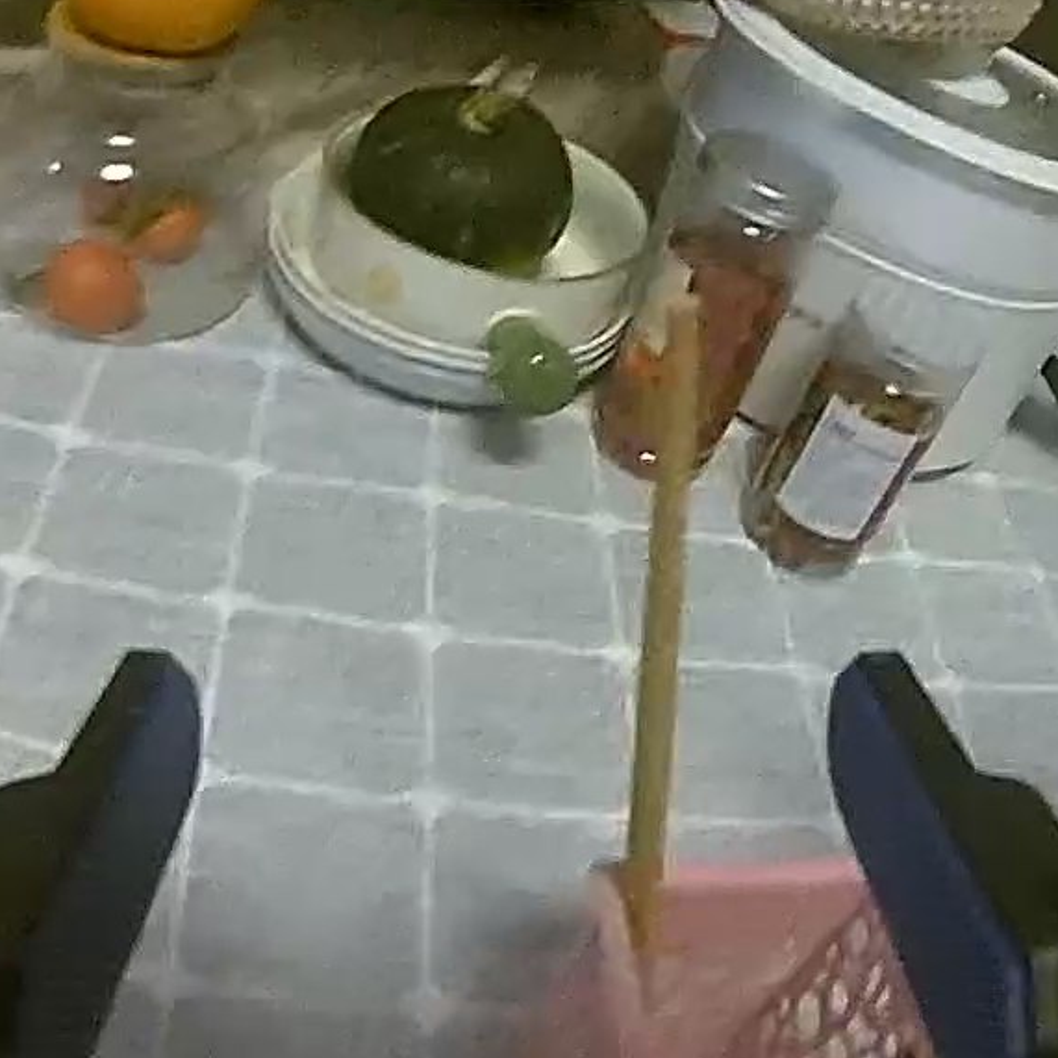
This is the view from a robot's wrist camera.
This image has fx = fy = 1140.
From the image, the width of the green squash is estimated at 9.4 cm.
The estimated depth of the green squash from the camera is 47.3 cm.
